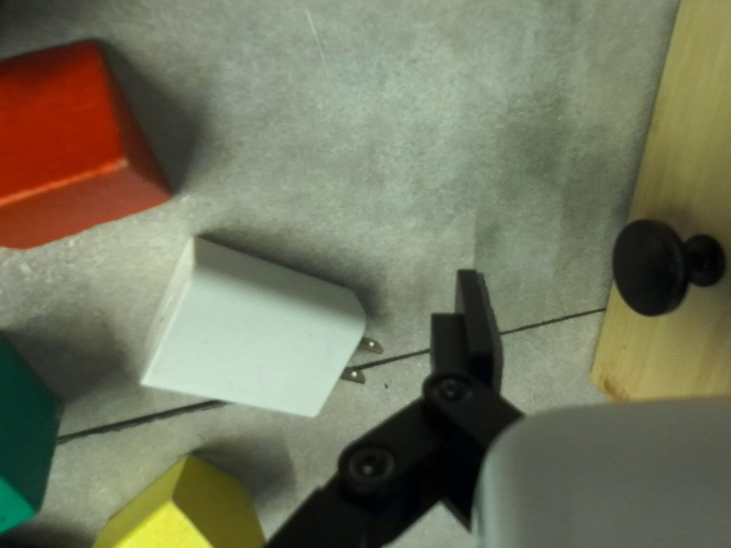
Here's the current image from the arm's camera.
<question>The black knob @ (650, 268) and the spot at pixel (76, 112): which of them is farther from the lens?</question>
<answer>black knob @ (650, 268)</answer>
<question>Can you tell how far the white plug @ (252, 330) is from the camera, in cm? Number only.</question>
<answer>15.1</answer>
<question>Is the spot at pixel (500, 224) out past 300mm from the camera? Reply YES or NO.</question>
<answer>NO.</answer>
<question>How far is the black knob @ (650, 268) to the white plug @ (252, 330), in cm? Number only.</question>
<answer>12.6</answer>
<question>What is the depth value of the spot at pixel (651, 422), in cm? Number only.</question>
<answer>7.5</answer>
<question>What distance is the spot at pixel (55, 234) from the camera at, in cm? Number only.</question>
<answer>14.0</answer>
